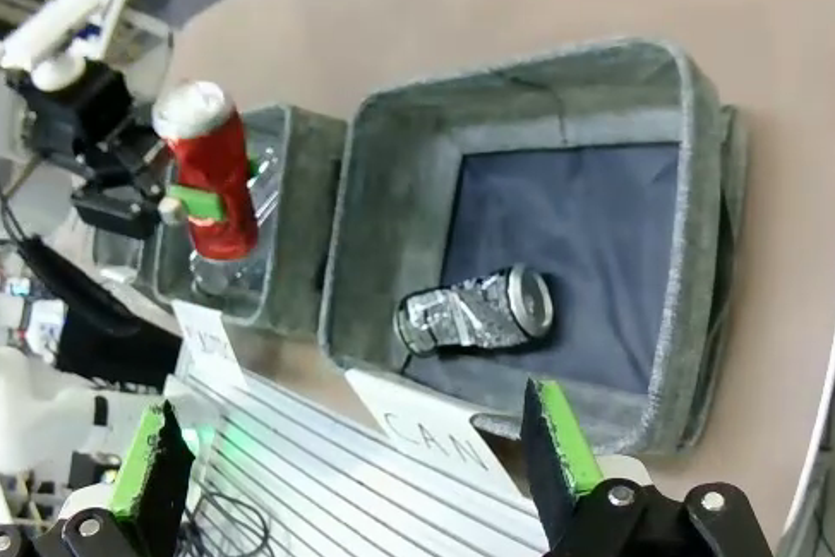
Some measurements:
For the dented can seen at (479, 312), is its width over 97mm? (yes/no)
No.

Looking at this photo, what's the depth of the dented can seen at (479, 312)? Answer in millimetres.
422

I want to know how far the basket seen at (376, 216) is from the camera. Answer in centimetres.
51.3

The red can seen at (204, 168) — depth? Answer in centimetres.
39.3

